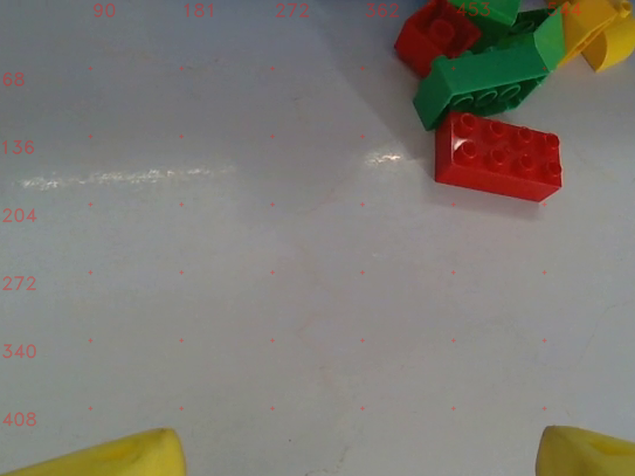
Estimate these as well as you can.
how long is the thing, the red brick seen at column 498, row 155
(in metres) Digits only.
0.066

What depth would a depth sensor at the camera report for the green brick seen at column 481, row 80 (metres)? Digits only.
0.225

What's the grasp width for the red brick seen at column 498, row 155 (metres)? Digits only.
0.035

